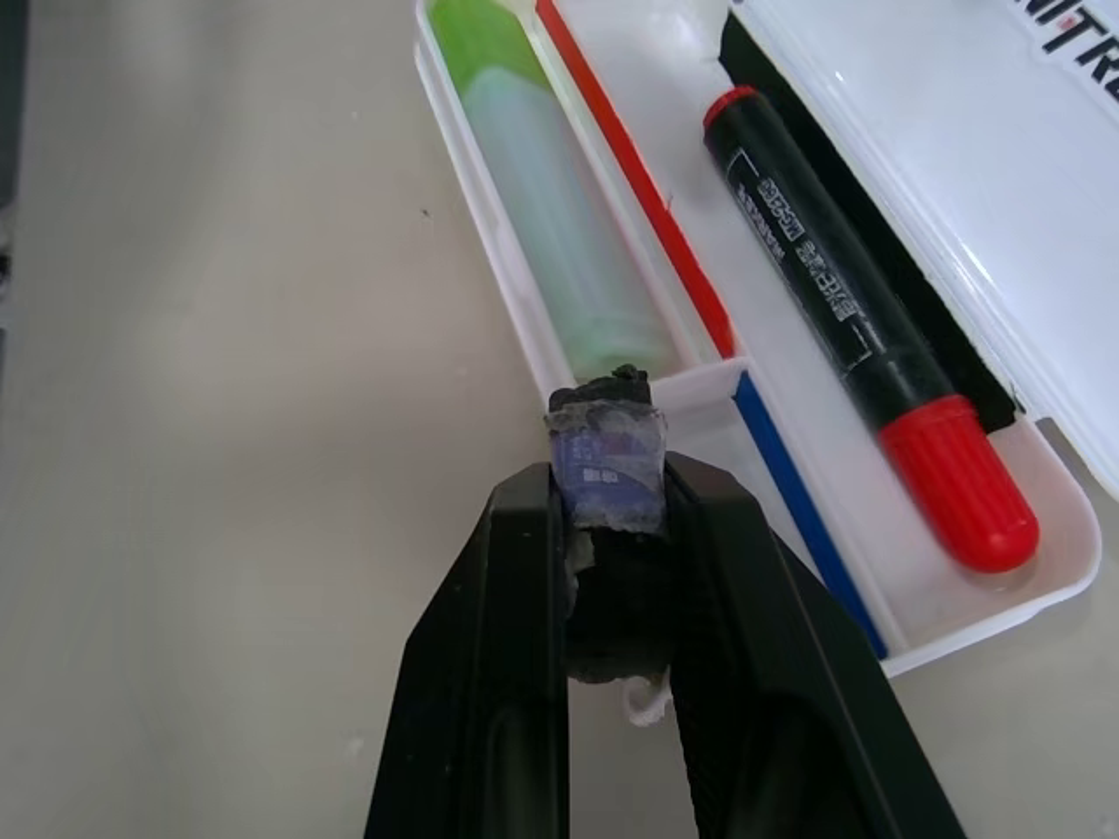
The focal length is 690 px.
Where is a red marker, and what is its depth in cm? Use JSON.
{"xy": [840, 317], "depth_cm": 14.3}
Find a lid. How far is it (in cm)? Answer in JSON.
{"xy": [1069, 35], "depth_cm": 13.3}
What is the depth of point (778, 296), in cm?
15.9
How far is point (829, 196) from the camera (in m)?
0.152
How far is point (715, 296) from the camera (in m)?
0.149
